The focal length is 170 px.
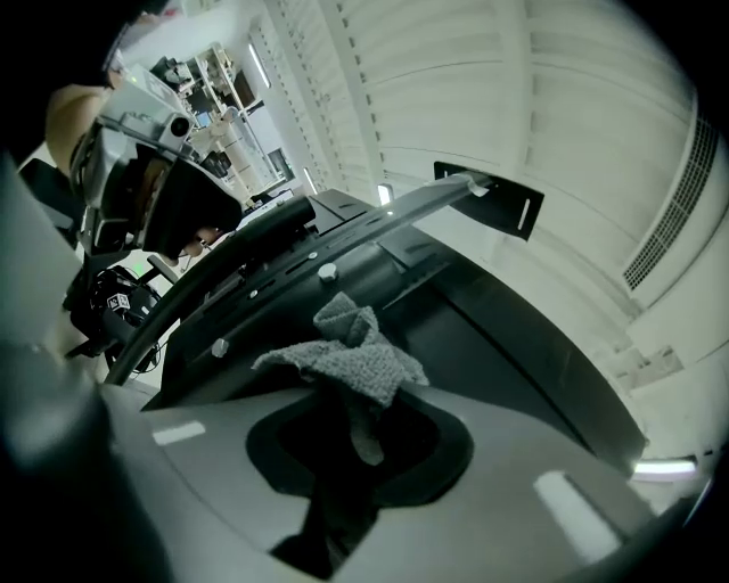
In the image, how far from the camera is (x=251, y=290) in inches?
7.86

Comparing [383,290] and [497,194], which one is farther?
[497,194]

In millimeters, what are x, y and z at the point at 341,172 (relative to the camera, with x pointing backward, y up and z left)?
(-3135, 2455, 510)

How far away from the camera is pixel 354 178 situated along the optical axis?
9.222 feet

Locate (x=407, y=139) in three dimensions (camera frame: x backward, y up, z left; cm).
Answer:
(-144.3, 160.0, -43.8)

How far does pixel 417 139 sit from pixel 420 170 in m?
0.330

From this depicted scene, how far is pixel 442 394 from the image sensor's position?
7.0 cm

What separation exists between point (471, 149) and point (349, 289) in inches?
66.03

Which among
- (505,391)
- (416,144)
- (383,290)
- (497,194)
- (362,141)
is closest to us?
(383,290)

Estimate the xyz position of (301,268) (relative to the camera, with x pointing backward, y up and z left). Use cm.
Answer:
(-20.0, 2.7, 7.8)

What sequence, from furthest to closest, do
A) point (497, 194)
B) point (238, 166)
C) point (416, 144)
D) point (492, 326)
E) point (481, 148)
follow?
point (238, 166)
point (416, 144)
point (481, 148)
point (497, 194)
point (492, 326)

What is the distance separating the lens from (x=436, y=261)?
0.236 m

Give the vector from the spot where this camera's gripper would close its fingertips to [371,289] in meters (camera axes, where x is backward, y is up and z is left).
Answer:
(-0.005, 0.054, -0.011)

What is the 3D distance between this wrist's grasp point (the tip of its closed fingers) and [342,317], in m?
0.037

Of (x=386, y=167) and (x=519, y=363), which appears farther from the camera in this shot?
(x=386, y=167)

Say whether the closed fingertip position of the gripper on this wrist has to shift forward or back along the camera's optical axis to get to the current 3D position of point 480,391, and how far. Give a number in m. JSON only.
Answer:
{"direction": "forward", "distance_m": 0.045}

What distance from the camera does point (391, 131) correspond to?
1.517 m

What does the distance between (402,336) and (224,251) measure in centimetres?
29.2

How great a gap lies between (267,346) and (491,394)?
22.0 cm

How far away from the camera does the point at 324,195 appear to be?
643 millimetres

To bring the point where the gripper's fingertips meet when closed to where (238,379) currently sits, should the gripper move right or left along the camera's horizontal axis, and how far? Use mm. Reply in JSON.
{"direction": "left", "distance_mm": 74}

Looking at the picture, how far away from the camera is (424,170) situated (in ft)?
5.139

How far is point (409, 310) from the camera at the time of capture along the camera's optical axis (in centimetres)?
23.5

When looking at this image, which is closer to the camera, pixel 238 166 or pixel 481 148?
pixel 481 148

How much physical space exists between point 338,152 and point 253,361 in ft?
12.148

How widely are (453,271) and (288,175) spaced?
509.0 cm

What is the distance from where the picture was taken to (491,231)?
121.2 centimetres
